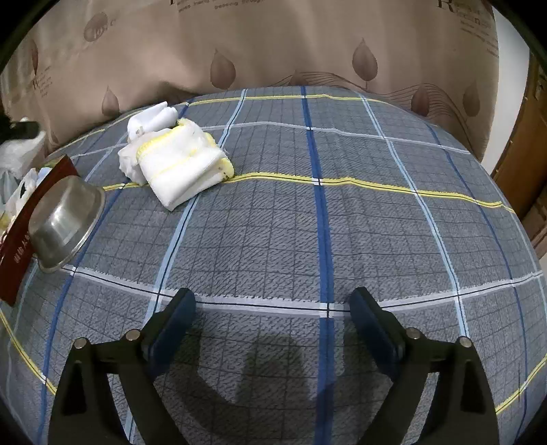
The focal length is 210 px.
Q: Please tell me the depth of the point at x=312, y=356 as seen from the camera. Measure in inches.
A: 3.6 in
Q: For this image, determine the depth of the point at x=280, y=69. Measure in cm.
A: 29.8 cm
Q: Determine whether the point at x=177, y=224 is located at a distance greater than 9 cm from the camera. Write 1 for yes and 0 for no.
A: 1
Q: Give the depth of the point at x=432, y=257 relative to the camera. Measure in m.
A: 0.125 m
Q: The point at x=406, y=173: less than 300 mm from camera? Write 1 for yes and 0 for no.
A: 1
